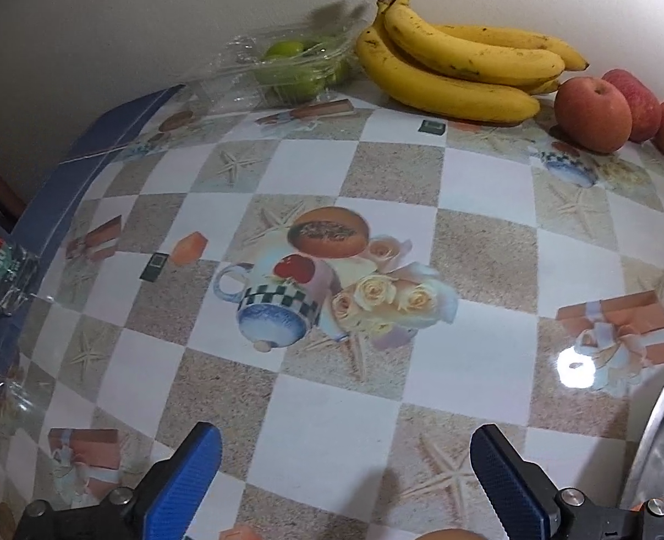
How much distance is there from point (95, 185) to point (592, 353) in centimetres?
48.9

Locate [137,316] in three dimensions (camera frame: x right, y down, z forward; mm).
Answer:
(-142, 28, 215)

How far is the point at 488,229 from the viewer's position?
0.19 metres

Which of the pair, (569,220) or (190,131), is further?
(190,131)

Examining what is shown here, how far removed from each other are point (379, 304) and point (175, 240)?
167mm

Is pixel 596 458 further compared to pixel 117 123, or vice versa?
pixel 117 123

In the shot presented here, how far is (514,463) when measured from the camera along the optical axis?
0.241 feet

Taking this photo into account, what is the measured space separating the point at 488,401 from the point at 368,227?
125 mm

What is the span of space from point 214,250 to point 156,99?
1.328 ft

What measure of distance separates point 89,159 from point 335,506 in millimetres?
549

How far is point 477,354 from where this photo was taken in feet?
0.52

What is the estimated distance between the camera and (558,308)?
0.525 ft

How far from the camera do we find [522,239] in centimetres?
18.6

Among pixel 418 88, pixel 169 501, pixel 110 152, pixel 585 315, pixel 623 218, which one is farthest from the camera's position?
pixel 110 152

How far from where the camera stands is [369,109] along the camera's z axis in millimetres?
288

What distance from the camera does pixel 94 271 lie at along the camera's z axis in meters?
0.26

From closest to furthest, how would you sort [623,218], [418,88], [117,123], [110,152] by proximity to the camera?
[623,218] < [418,88] < [110,152] < [117,123]

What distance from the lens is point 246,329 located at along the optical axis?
191 mm

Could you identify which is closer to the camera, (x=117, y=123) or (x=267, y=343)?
(x=267, y=343)

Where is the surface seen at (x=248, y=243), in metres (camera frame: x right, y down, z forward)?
(-0.057, -0.019, 0.226)

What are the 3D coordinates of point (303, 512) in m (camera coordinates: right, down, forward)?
(-0.015, 0.115, 0.131)

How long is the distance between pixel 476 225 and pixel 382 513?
17.2cm

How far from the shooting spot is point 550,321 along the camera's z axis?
15.7 cm
